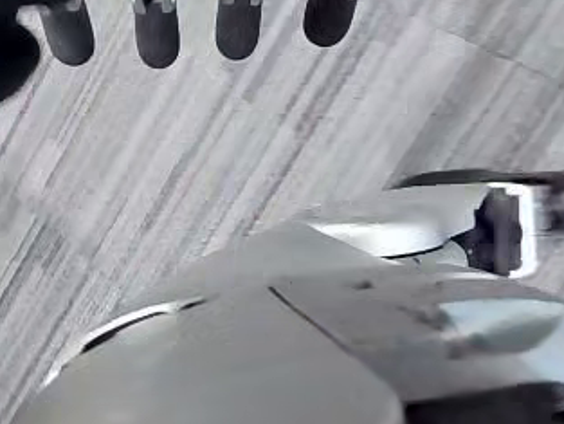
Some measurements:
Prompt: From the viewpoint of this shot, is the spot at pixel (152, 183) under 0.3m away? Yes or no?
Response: no

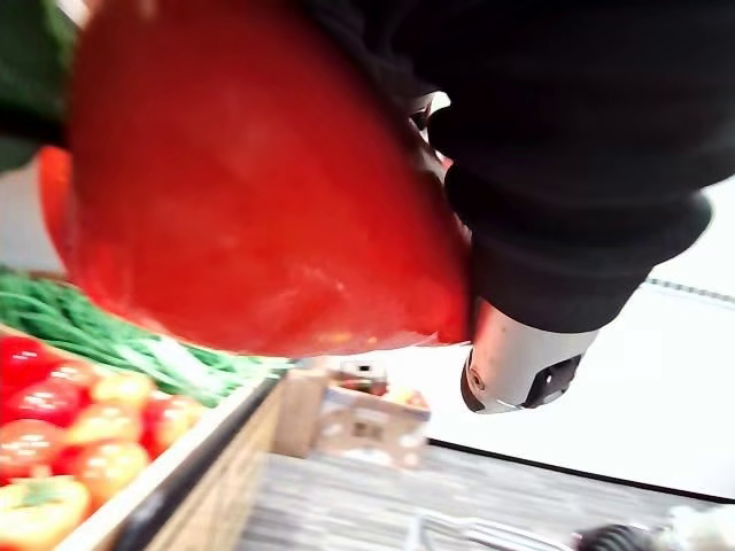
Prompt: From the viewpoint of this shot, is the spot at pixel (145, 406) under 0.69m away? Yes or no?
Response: yes

